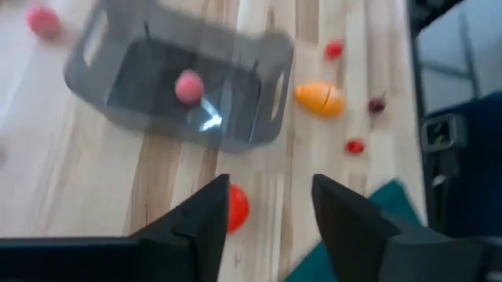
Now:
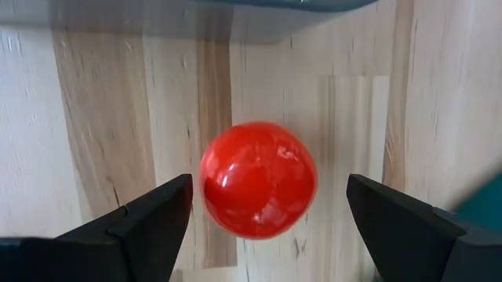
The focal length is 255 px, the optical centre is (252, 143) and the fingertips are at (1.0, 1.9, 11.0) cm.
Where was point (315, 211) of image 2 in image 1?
[247, 241]
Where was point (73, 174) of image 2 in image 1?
[128, 201]
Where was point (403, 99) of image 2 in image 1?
[290, 187]
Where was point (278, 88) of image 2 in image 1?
[236, 173]
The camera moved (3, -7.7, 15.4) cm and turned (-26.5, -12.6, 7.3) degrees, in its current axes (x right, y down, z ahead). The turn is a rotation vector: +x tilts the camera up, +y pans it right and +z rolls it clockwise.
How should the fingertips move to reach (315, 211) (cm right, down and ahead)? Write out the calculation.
In image 1: (247, 241)
Lens distortion: small
Corrected for the turn = (247, 241) rotated by (26.5, 12.6, -7.3) degrees = (308, 115)
Disparity in y = 115 - 211 = -96 px
Pixels from centre = 115 - 143 = -28 px
Depth = (focal length * move down - pixels from centre * move ahead) / disparity = (255 * (-7.7) - (-28) * 15.4) / (-96) = (-1963.5 - (-431.2)) / (-96) = -1532.3 / (-96) = 16.0 cm
Right of the camera = (x - centre x) * depth / focal length = (315 - 252) * 16.0 / 255 = 4.0 cm
Down from the camera = (y - centre y) * depth / focal length = (211 - 143) * 16.0 / 255 = 4.3 cm
Offset = (right, down, depth) - fingertips = (4.0, 4.3, 16.0) - (1.0, 1.9, 11.0) = (3.0, 2.4, 5.0) cm
Between the fingers? no
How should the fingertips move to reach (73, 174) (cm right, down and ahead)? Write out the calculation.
In image 1: (128, 201)
Lens distortion: small
Corrected for the turn = (128, 201) rotated by (26.5, 12.6, -7.3) degrees = (193, 92)
Disparity in x = 193 - 73 = 120 px
Pixels from centre = 193 - 252 = -59 px
Depth = (focal length * move right - pixels from centre * move ahead) / disparity = (255 * 3 - (-59) * 15.4) / 120 = (765 - (-908.6)) / 120 = 1673.6 / 120 = 13.9 cm
Right of the camera = (x - centre x) * depth / focal length = (73 - 252) * 13.9 / 255 = -9.8 cm
Down from the camera = (y - centre y) * depth / focal length = (174 - 143) * 13.9 / 255 = 1.7 cm
Offset = (right, down, depth) - fingertips = (-9.8, 1.7, 13.9) - (1.0, 1.9, 11.0) = (-10.8, -0.2, 2.9) cm
Between the fingers? no
